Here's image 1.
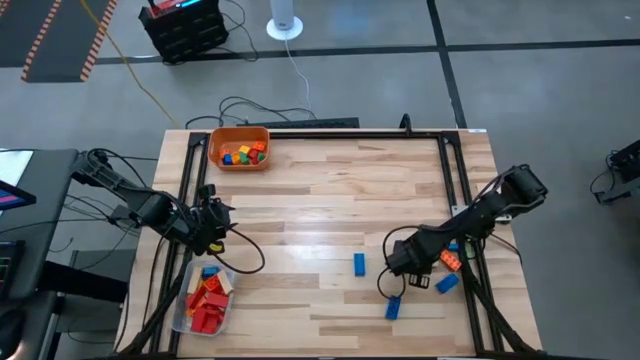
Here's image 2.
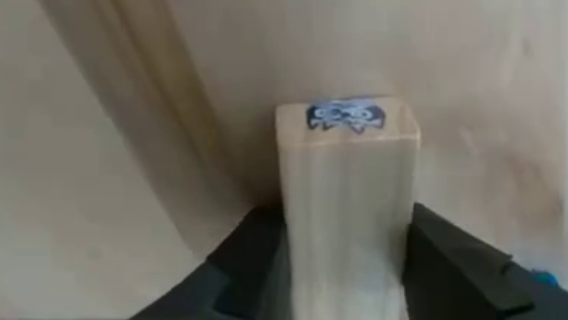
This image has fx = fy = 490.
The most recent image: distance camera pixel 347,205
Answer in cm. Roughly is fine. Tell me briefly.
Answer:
Somewhere near 9 centimetres.
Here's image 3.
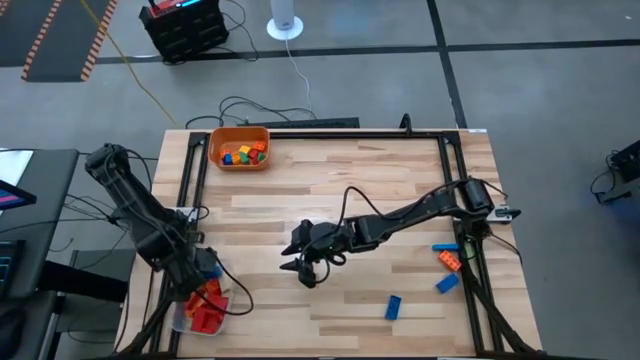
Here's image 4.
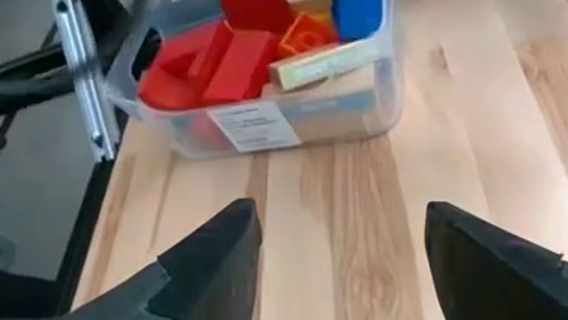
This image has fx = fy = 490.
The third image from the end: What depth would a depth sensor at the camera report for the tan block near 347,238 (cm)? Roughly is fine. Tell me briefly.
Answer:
Roughly 9 centimetres.
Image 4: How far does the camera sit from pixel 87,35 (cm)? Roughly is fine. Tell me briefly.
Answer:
About 42 centimetres from the camera.
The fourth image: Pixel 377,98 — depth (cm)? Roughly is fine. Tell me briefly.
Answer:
Roughly 30 centimetres from the viewpoint.
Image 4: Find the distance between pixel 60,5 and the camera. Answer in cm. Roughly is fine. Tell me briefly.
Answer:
Looks like 41 centimetres.
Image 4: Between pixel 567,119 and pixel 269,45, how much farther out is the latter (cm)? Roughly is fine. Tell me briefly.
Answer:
It's 6 centimetres deeper.
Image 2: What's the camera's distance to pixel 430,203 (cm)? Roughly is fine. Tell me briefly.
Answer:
It's about 10 centimetres away.
